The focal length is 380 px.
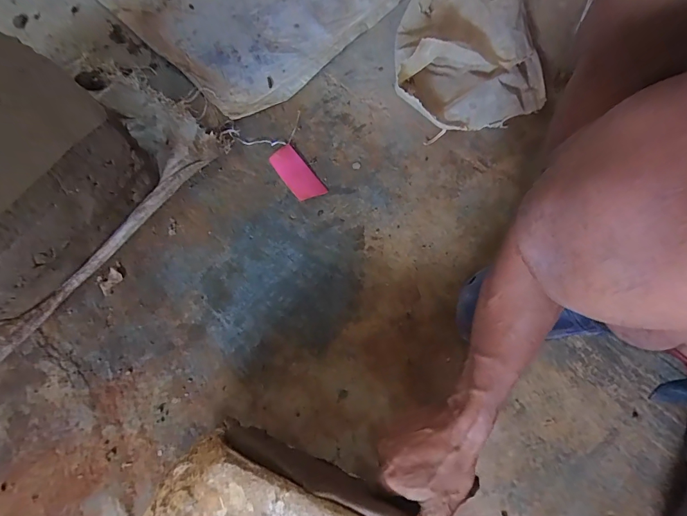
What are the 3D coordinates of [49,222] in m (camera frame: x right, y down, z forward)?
(-0.365, -0.043, 0.471)

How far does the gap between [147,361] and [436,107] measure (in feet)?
1.971

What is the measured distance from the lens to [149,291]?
570 mm

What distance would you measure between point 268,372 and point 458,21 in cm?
63.9

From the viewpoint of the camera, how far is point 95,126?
453 mm

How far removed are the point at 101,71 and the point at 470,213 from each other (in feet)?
2.303

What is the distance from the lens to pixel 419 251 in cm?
56.6

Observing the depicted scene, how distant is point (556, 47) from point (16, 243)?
2.800 ft

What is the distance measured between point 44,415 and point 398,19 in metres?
0.842

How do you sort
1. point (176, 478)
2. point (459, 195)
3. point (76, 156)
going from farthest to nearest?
point (459, 195), point (76, 156), point (176, 478)

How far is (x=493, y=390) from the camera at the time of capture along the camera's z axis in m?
0.367

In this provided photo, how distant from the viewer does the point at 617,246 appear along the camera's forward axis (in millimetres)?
140

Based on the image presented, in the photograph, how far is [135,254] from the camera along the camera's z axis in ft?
1.933

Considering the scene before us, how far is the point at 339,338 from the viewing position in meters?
0.535

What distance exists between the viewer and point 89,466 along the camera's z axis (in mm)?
496

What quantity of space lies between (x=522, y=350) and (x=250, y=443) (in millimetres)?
294

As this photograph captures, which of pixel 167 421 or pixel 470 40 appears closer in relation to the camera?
pixel 167 421

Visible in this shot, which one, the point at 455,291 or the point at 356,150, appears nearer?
the point at 455,291

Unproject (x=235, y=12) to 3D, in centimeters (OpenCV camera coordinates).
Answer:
(-20.5, -46.6, 72.4)

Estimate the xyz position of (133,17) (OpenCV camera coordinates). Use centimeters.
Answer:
(-40.9, -46.8, 74.2)

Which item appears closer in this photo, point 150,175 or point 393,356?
point 393,356

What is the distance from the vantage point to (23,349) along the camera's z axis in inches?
21.50

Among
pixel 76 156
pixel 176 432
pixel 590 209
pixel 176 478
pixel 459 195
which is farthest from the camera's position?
pixel 459 195
